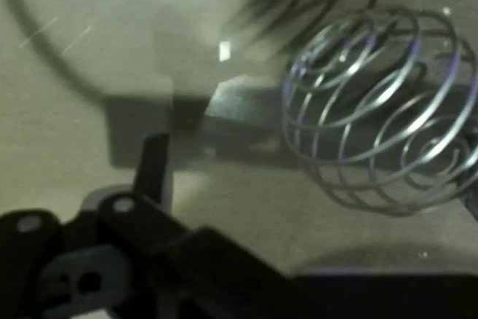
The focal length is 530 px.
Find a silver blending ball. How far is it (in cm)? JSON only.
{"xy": [392, 105], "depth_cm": 16.4}
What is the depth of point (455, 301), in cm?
9.0
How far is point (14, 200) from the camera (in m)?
0.197
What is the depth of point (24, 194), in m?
0.195
